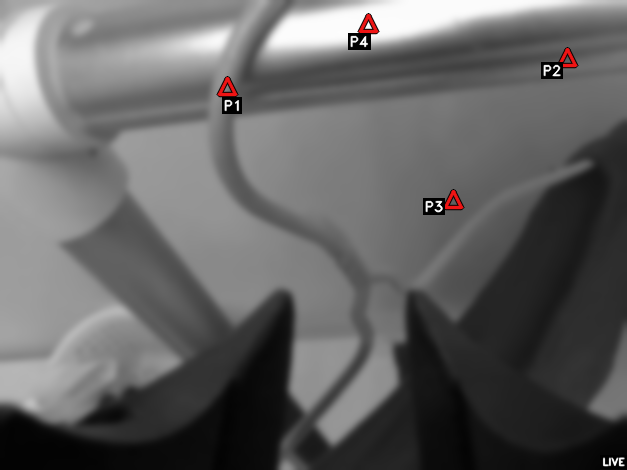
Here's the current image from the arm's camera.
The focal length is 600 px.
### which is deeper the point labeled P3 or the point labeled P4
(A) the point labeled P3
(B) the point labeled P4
A

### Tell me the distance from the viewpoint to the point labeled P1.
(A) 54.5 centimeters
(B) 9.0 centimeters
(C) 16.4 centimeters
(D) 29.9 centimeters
B

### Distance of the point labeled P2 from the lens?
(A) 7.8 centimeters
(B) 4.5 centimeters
A

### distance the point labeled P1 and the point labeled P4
2.3 centimeters

